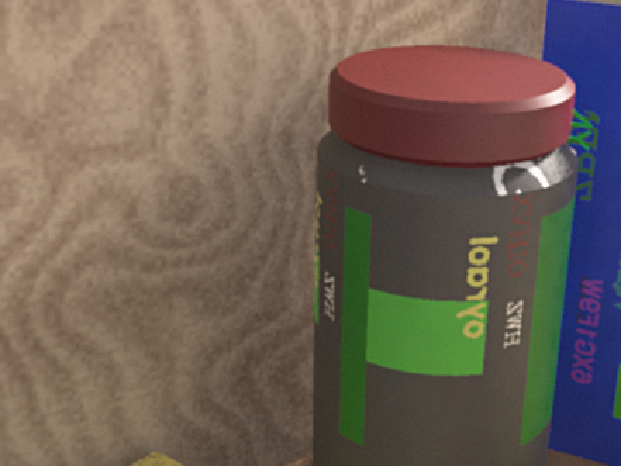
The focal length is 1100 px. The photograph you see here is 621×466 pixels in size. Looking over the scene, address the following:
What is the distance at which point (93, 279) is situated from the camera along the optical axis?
297 millimetres

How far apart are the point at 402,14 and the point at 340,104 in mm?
84

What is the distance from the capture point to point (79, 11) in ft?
0.884

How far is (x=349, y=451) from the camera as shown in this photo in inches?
10.80

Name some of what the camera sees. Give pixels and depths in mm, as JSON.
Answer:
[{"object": "jar", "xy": [438, 294], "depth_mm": 247}]

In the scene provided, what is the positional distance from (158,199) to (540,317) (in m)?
0.108

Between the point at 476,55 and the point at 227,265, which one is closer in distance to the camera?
the point at 476,55

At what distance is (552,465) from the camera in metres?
0.359

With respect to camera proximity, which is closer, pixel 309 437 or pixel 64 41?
pixel 64 41

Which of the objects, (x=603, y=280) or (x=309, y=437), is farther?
(x=309, y=437)

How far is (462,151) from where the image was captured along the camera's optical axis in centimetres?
23.7

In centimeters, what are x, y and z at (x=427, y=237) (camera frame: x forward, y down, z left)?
(24.3, 0.1, -2.6)

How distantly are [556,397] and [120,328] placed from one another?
14.6 cm

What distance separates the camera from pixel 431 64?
266 mm

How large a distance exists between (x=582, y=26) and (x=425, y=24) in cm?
4.7

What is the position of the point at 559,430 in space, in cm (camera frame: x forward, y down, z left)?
(36.3, 6.6, -8.3)

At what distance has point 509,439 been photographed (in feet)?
0.876

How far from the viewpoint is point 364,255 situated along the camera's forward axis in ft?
0.827
